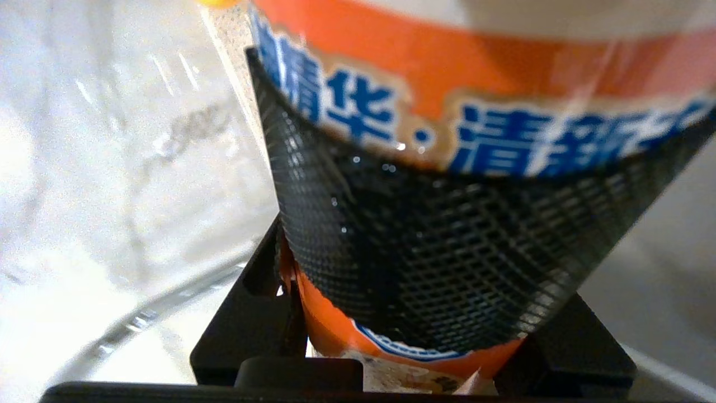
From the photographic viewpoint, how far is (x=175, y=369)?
19.78 inches

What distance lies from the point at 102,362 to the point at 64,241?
6.65 inches

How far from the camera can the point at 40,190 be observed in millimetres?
396

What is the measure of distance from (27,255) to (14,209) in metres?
0.054

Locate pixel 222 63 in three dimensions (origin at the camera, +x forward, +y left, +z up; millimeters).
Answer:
(453, 171, 179)

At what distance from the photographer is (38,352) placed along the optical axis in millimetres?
428

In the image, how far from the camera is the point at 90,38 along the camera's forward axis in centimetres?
38.8

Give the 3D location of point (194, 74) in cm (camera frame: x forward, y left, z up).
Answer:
(44.1, 20.1, 16.1)

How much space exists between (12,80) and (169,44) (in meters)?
0.155

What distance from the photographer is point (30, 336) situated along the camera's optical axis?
16.58 inches

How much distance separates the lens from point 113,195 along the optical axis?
1.392ft

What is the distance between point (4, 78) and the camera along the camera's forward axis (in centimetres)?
36.5

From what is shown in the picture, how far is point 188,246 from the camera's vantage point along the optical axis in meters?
0.469

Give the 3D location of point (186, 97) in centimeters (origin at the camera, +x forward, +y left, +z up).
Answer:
(44.0, 21.0, 13.3)

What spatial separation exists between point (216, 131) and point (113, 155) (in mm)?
117

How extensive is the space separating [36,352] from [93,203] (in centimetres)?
19.3

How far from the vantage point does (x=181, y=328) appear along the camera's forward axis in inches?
19.34

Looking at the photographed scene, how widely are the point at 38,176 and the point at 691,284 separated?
66.2cm
